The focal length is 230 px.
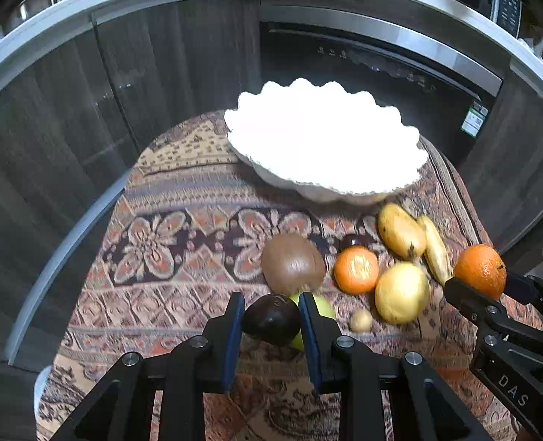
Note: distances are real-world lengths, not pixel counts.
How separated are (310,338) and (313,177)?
0.537 ft

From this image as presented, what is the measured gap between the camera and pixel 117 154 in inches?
14.26

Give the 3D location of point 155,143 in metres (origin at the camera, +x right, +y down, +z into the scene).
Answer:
(-0.205, -0.141, 0.359)

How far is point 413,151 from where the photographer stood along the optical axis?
0.272 m

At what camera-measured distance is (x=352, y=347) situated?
6.7cm

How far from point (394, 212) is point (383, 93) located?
37.2 cm

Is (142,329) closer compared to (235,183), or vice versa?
(142,329)

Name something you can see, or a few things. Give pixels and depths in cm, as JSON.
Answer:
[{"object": "dark round fruit", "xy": [271, 319], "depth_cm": 10.3}, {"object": "white bowl", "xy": [326, 150], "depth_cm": 34.1}]

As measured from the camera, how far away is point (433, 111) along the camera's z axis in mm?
386

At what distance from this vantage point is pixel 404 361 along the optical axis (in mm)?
57

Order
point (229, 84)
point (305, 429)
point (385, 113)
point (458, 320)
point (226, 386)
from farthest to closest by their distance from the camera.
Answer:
1. point (229, 84)
2. point (385, 113)
3. point (458, 320)
4. point (305, 429)
5. point (226, 386)

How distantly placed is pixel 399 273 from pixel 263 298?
0.135m

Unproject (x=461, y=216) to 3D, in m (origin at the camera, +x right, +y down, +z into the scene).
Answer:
(0.297, -0.014, 0.272)

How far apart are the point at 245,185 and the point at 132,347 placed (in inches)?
9.26

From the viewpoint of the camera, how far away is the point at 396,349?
0.174 metres

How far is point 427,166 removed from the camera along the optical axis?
33.5 cm

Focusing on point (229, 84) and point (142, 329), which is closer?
point (142, 329)

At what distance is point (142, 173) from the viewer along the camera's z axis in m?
0.320
